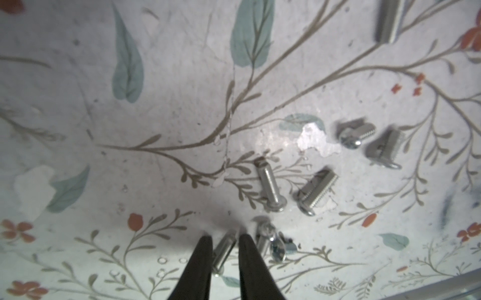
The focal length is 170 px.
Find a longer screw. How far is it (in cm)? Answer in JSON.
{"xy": [316, 194], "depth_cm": 8.7}
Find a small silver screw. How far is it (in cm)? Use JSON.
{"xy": [276, 200], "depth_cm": 8.5}
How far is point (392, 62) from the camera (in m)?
0.068
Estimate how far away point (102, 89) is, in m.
0.064
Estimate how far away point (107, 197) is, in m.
0.081
